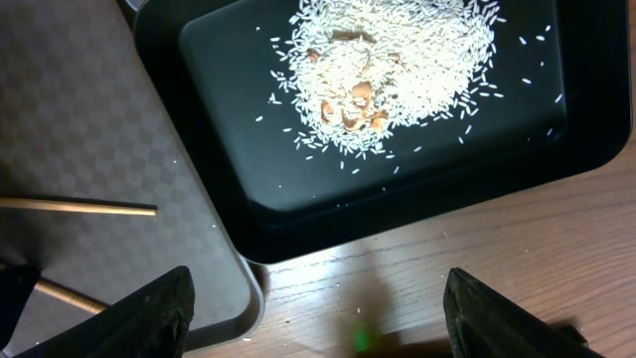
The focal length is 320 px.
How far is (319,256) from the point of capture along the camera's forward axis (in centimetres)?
28.6

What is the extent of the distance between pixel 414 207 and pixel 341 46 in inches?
4.96

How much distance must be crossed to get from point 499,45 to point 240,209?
224mm

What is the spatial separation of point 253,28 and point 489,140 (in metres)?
0.19

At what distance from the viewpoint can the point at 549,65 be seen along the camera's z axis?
0.740 feet

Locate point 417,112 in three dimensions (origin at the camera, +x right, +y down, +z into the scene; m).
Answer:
(0.076, -0.048, 0.237)

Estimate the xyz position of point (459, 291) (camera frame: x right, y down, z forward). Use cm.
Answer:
(4.2, 3.3, 9.3)

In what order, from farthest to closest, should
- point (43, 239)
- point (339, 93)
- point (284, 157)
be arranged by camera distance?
point (43, 239)
point (284, 157)
point (339, 93)

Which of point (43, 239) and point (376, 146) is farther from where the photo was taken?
point (43, 239)

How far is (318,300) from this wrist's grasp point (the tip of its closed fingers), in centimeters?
22.3

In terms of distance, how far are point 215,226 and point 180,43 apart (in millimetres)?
145

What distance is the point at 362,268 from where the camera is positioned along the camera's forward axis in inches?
11.41

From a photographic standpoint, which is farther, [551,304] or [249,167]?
[551,304]

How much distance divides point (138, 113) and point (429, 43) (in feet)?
0.72

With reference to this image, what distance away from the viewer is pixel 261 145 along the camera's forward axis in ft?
0.82

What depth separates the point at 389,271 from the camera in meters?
0.29

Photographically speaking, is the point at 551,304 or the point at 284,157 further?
the point at 551,304

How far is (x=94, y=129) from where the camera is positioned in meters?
0.25

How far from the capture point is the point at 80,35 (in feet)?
0.74

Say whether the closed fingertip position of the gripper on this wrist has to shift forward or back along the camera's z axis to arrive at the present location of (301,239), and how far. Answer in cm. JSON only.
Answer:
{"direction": "forward", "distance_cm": 15.9}

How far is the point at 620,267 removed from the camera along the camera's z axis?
0.934 ft

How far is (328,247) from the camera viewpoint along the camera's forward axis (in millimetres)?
232

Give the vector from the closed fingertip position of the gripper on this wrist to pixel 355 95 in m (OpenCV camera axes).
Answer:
(0.029, -0.093, 0.135)

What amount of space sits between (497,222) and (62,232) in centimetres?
37.5

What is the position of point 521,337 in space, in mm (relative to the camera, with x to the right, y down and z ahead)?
(41, 32, 63)

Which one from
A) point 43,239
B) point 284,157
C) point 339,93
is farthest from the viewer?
point 43,239

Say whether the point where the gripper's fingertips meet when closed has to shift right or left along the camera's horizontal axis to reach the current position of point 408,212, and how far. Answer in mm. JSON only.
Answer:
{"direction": "right", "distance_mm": 68}
